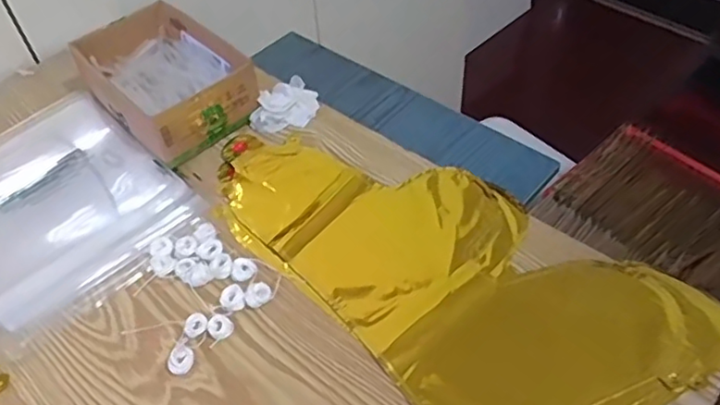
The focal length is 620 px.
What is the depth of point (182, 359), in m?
0.473
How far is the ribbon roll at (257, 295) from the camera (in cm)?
51.6
